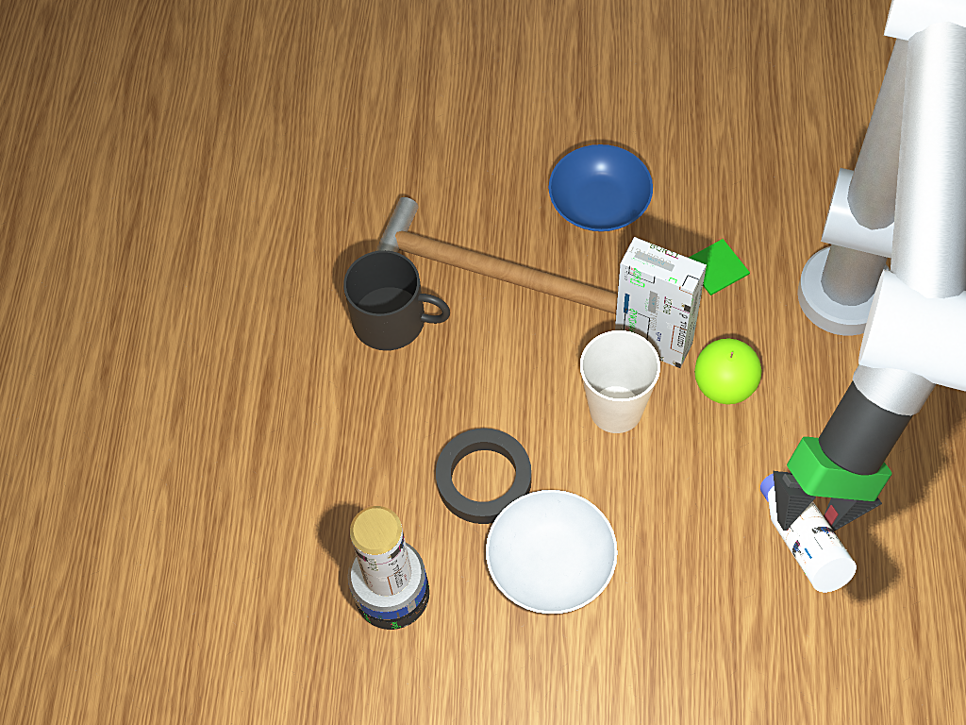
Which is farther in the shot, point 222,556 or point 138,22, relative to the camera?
point 138,22

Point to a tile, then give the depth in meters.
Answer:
[720,266], 1.904 meters

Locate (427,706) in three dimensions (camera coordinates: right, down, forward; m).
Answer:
(-0.060, 0.376, 1.663)

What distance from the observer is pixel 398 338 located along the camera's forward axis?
184.9 cm

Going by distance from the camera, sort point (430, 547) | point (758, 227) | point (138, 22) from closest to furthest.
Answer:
point (430, 547)
point (758, 227)
point (138, 22)

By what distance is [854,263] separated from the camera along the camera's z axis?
1.755m

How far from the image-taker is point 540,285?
188.2 cm

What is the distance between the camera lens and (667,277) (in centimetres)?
169.0

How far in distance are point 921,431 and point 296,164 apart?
0.862m

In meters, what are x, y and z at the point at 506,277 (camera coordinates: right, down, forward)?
(0.029, -0.106, 1.891)

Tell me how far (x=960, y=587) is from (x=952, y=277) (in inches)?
20.87

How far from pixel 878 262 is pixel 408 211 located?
0.585 meters

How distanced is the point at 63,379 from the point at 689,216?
0.809 meters

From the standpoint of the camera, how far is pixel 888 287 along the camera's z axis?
1311 millimetres

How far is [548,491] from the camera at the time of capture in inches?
68.21

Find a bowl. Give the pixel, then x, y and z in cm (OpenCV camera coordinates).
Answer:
(600,188), at (15.2, -22.5, 196.6)

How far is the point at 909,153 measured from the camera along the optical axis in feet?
4.314

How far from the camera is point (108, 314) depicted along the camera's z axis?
6.266 feet

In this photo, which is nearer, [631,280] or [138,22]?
[631,280]
